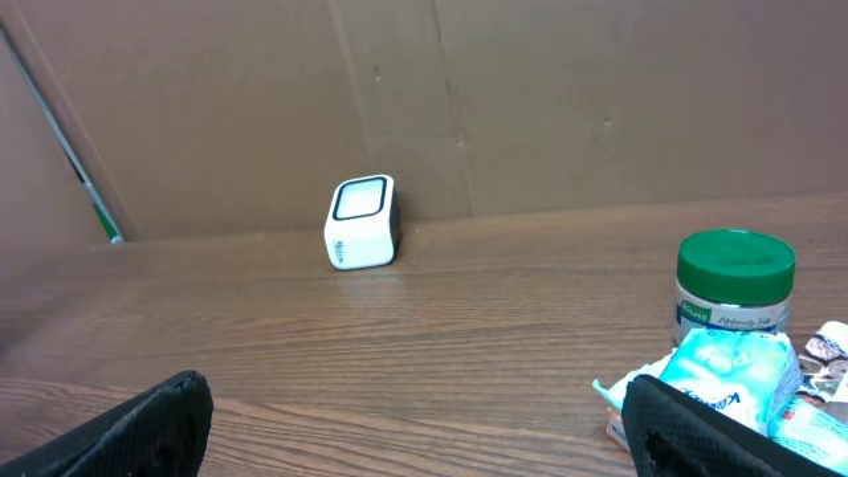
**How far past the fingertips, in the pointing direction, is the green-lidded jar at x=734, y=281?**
Approximately 16.6 centimeters.

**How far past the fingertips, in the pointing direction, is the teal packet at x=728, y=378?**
Approximately 9.1 centimeters.

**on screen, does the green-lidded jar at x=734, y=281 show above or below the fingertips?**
The green-lidded jar at x=734, y=281 appears above the fingertips in the shot.

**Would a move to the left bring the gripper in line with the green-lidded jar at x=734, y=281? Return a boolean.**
False

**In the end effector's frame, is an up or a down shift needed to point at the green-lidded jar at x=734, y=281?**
It's down in the gripper's frame.

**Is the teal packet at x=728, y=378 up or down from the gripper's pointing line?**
It's down in the gripper's frame.

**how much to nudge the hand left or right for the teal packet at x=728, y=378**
Best guess: 15.1 centimeters right.

